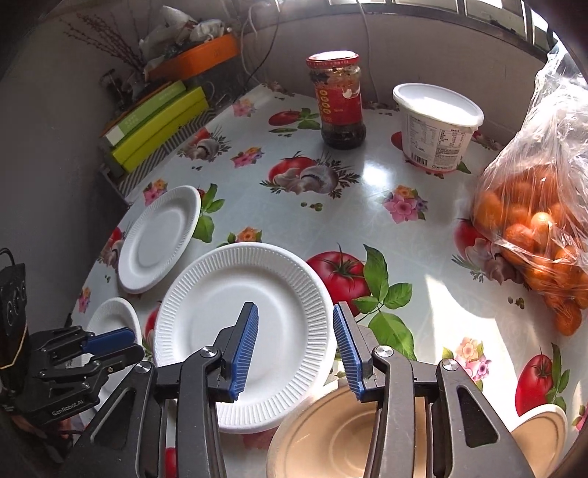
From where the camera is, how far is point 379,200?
23.3 cm

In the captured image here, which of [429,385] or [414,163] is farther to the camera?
[414,163]

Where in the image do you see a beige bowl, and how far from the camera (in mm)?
[331,438], 120 mm

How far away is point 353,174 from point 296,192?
0.074 meters

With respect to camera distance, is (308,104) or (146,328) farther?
(308,104)

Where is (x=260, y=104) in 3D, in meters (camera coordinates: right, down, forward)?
(-0.073, -0.322, 0.423)

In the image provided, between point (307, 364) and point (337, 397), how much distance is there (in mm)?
48

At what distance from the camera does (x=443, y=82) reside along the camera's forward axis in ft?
0.866

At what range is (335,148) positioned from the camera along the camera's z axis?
0.975 feet

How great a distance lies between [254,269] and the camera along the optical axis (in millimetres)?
215

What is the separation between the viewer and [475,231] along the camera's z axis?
0.183 metres

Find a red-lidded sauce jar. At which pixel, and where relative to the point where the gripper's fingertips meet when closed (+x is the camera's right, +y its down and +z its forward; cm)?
(340, 99), offset (5.6, -22.0, 10.0)

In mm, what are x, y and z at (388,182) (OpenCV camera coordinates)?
(113, -80, 243)

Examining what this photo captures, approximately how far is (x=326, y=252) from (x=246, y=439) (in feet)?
0.622

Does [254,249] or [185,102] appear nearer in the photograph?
[254,249]

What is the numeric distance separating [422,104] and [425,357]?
0.250m

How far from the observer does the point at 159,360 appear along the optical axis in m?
0.171

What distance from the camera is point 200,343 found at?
188 mm

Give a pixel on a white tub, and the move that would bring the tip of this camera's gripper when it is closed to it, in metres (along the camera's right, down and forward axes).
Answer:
(437, 127), offset (0.153, -0.167, 0.049)

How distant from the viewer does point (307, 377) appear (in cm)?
14.7
